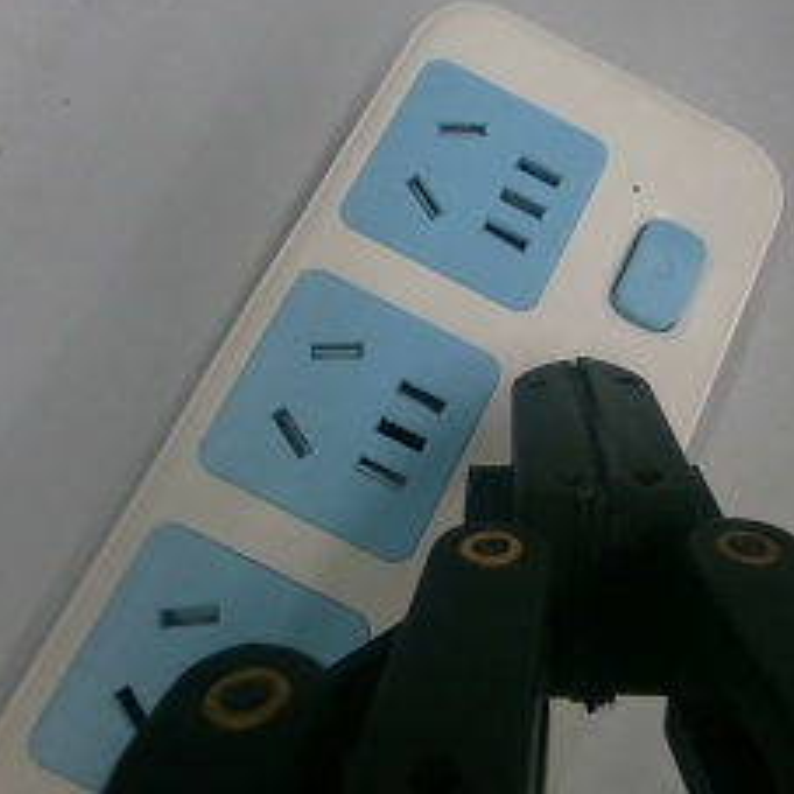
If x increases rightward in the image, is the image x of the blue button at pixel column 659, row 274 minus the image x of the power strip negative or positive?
Positive
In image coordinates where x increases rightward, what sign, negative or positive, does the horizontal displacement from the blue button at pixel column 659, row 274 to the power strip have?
Negative
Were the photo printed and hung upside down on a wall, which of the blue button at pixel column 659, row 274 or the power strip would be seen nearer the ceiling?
The power strip
